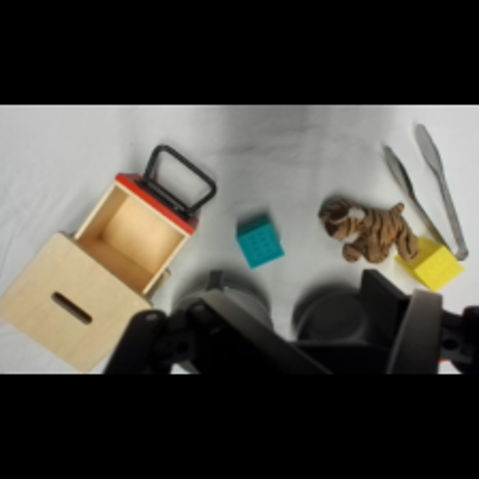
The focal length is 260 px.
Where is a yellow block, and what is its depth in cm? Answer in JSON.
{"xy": [433, 266], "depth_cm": 40.1}
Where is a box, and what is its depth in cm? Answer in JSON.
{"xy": [63, 302], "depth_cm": 35.5}
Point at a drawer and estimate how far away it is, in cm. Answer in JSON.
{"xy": [131, 238], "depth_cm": 42.3}
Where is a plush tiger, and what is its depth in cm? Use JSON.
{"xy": [368, 229], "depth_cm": 38.1}
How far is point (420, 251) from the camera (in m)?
0.420
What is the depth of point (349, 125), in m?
0.385
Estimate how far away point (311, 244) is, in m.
0.439
